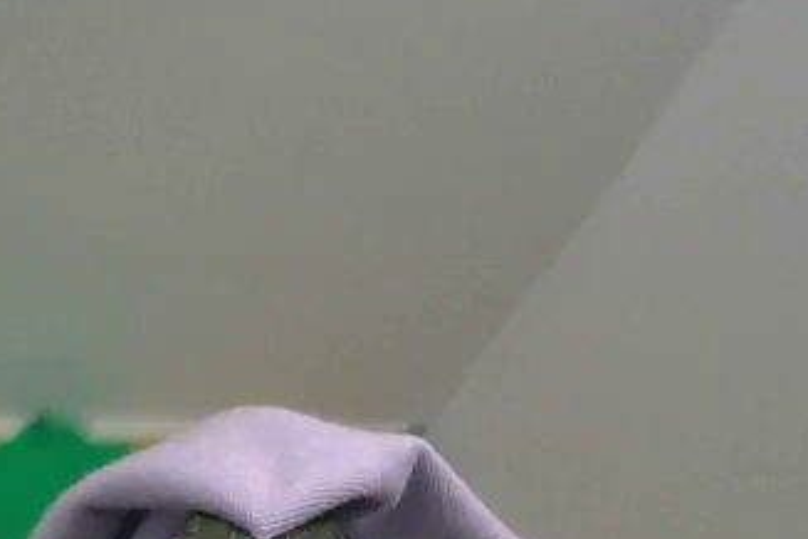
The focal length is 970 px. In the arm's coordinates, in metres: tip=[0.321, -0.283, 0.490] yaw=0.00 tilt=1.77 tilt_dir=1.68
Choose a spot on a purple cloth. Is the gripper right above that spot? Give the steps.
Purple cloth: at (310, 480)
Where the gripper would land: (272, 492)
Offset right in the picture ≈ -0.003 m
Offset up in the picture ≈ -0.015 m
Picture right, in the arm's axes = (cos(yaw), sin(yaw)) = (cos(0.00), sin(0.00)) = (1.000, 0.000)
Picture up, in the arm's axes = (-sin(yaw), cos(yaw)) = (0.000, 1.000)
Move = offset right × picture right + offset up × picture up = -0.003 × (1.000, 0.000) + (-0.015) × (0.000, 1.000) = (-0.003, -0.015) m
New position = tip + move = (0.321, -0.283) + (-0.003, -0.015) = (0.318, -0.298) m
Distance to move = √((-0.003)² + (-0.015)²) = 0.015 m
Lined up (within 0.02 m)? 0.015 < 0.02, so yes
